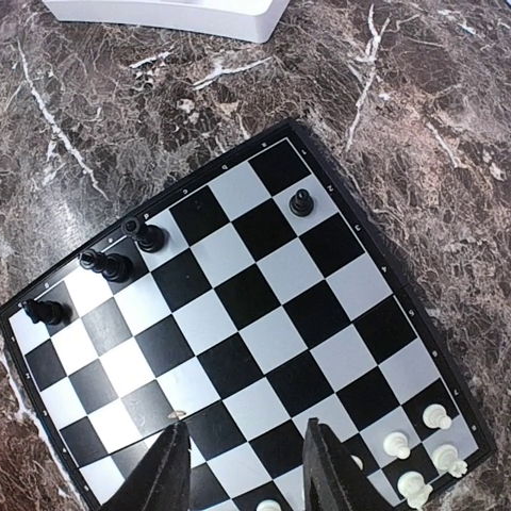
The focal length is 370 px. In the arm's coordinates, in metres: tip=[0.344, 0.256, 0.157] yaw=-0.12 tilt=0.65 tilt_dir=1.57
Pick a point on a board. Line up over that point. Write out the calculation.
Board: pixel (270, 318)
Going straight down, the gripper lands at: (266, 380)
Offset right in the picture ≈ 0.003 m
Offset up in the picture ≈ 0.039 m
Picture right, in the arm's axes = (cos(yaw), sin(yaw)) = (cos(-0.12), sin(-0.12)) = (0.993, -0.120)
Picture up, in the arm's axes = (-sin(yaw), cos(yaw)) = (0.120, 0.993)
Move = offset right × picture right + offset up × picture up = 0.003 × (0.993, -0.120) + 0.039 × (0.120, 0.993) = (0.008, 0.038) m
Goal = tip + move = (0.344, 0.256) + (0.008, 0.038) = (0.352, 0.294) m
Length of the move = √(0.008² + 0.038²) = 0.039 m
Lined up already (within 0.02 m)? 0.039 ≥ 0.02, so no
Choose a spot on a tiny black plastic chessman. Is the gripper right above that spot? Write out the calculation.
Tiny black plastic chessman: pixel (150, 238)
Going straight down, the gripper lands at: (266, 380)
Offset right in the picture ≈ -0.072 m
Offset up in the picture ≈ 0.088 m
Picture right, in the arm's axes = (cos(yaw), sin(yaw)) = (cos(-0.12), sin(-0.12)) = (0.993, -0.120)
Picture up, in the arm's axes = (-sin(yaw), cos(yaw)) = (0.120, 0.993)
Move = offset right × picture right + offset up × picture up = -0.072 × (0.993, -0.120) + 0.088 × (0.120, 0.993) = (-0.061, 0.096) m
Goal = tip + move = (0.344, 0.256) + (-0.061, 0.096) = (0.283, 0.352) m
Length of the move = √((-0.061)² + 0.096²) = 0.114 m
Lined up (within 0.02 m)? 0.114 ≥ 0.02, so no
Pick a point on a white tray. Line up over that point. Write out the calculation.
White tray: pixel (249, 20)
Going straight down, the gripper lands at: (266, 380)
Offset right in the picture ≈ -0.007 m
Offset up in the picture ≈ 0.271 m
Picture right, in the arm's axes = (cos(yaw), sin(yaw)) = (cos(-0.12), sin(-0.12)) = (0.993, -0.120)
Picture up, in the arm's axes = (-sin(yaw), cos(yaw)) = (0.120, 0.993)
Move = offset right × picture right + offset up × picture up = -0.007 × (0.993, -0.120) + 0.271 × (0.120, 0.993) = (0.026, 0.270) m
Goal = tip + move = (0.344, 0.256) + (0.026, 0.270) = (0.370, 0.526) m
Length of the move = √(0.026² + 0.270²) = 0.271 m
Lined up already (within 0.02 m)? 0.271 ≥ 0.02, so no
